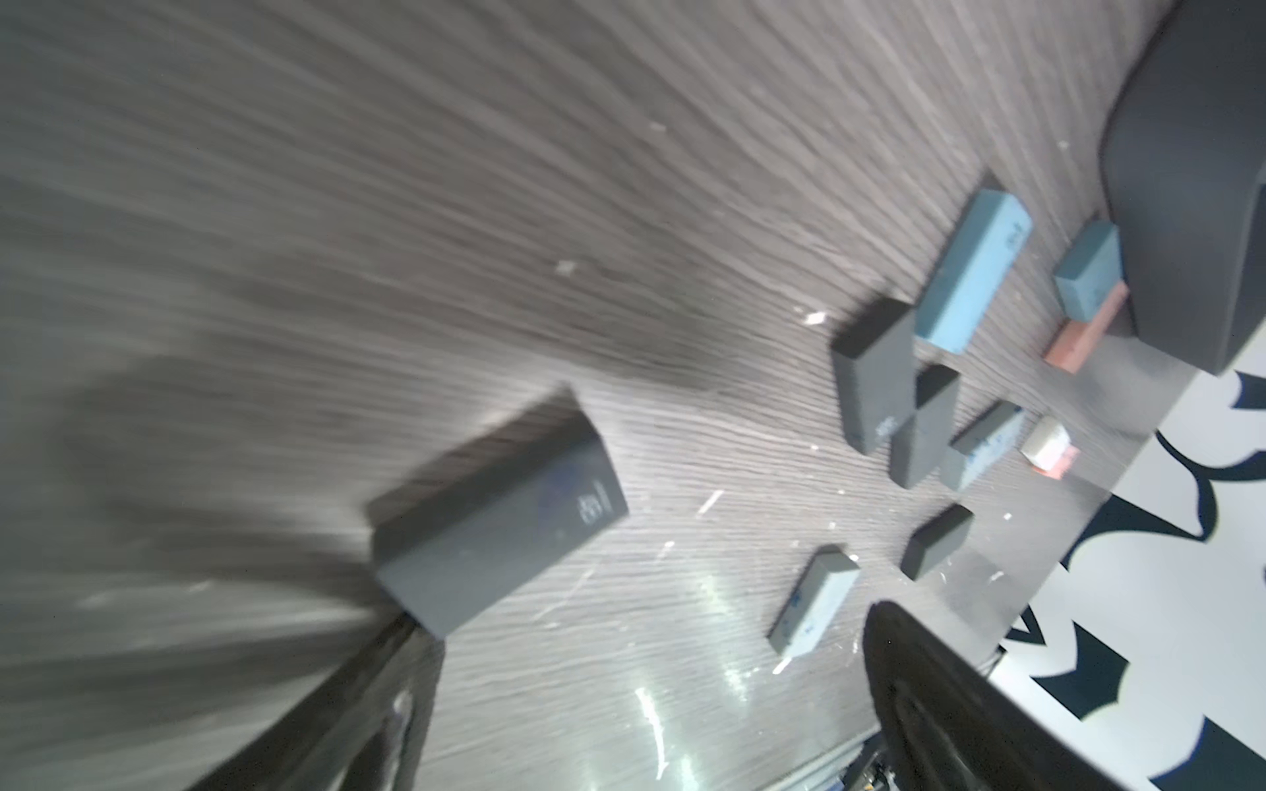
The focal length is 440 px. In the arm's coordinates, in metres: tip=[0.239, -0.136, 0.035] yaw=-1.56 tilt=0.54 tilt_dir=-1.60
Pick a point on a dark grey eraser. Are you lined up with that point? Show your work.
Dark grey eraser: at (872, 350)
Where the gripper would land: (597, 553)
Offset right in the image ≈ 0.079 m
Offset up in the image ≈ 0.039 m
Image right, in the arm's axes = (cos(yaw), sin(yaw)) = (cos(-1.56), sin(-1.56)) = (0.011, -1.000)
Image up, in the arm's axes = (-sin(yaw), cos(yaw)) = (1.000, 0.011)
Move = offset right · image right + offset up · image up = 0.079 · (0.011, -1.000) + 0.039 · (1.000, 0.011) = (0.040, -0.079) m
Target = tip + move = (0.239, -0.136) + (0.040, -0.079) = (0.279, -0.215) m
Length of the move = √(0.040² + (-0.079)²) = 0.089 m
Lined up (within 0.02 m)? 0.089 ≥ 0.02, so no
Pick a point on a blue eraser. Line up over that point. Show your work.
Blue eraser: at (991, 237)
Where the gripper would land: (597, 553)
Offset right in the image ≈ 0.124 m
Offset up in the image ≈ 0.063 m
Image right, in the arm's axes = (cos(yaw), sin(yaw)) = (cos(-1.56), sin(-1.56)) = (0.011, -1.000)
Image up, in the arm's axes = (-sin(yaw), cos(yaw)) = (1.000, 0.011)
Move = offset right · image right + offset up · image up = 0.124 · (0.011, -1.000) + 0.063 · (1.000, 0.011) = (0.064, -0.123) m
Target = tip + move = (0.239, -0.136) + (0.064, -0.123) = (0.303, -0.259) m
Length of the move = √(0.064² + (-0.123)²) = 0.139 m
Already lined up (within 0.02 m)? 0.139 ≥ 0.02, so no
